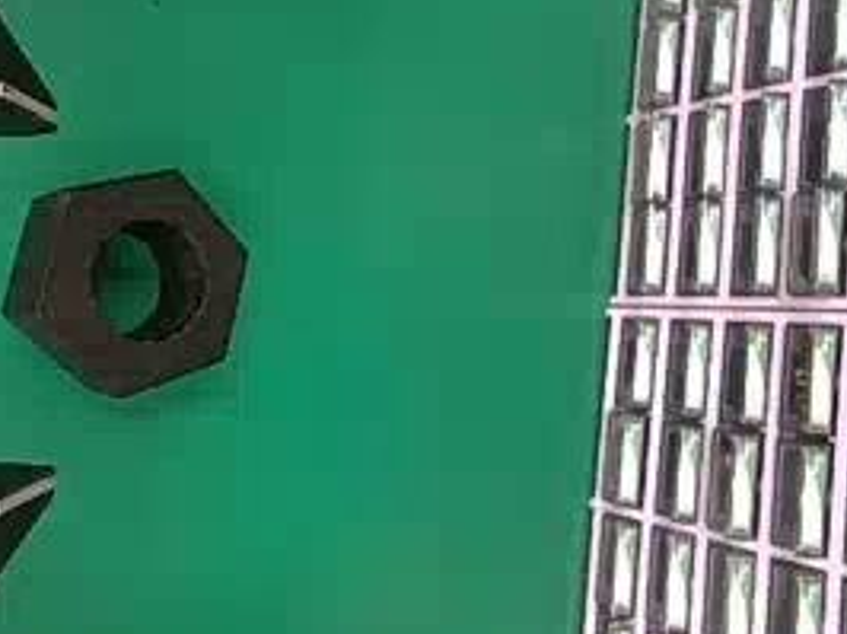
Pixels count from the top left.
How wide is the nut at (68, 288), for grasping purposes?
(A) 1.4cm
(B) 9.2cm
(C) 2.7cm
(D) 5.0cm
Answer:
(B) 9.2cm
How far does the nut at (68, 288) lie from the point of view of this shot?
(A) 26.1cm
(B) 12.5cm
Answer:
(A) 26.1cm
